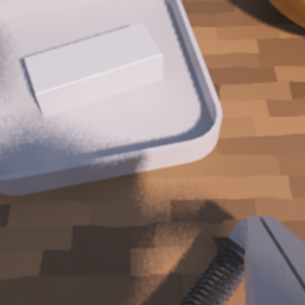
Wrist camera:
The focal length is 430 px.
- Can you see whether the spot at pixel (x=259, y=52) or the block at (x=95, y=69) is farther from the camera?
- The spot at pixel (x=259, y=52)
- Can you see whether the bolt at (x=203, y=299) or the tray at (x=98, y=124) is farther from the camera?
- The tray
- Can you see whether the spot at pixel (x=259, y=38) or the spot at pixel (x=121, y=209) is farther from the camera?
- The spot at pixel (x=259, y=38)
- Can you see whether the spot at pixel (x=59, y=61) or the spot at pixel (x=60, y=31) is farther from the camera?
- The spot at pixel (x=60, y=31)
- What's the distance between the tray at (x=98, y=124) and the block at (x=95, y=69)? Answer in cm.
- 3.2 centimetres
